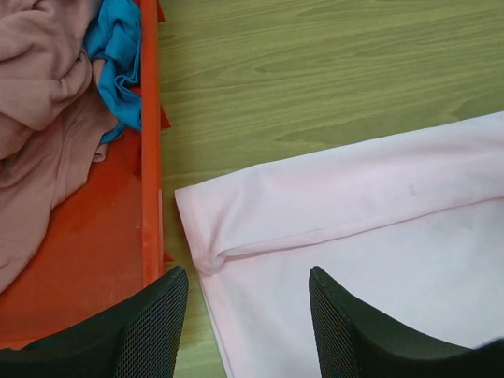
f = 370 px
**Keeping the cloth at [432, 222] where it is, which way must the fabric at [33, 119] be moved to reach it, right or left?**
right

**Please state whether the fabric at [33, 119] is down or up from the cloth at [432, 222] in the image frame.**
up

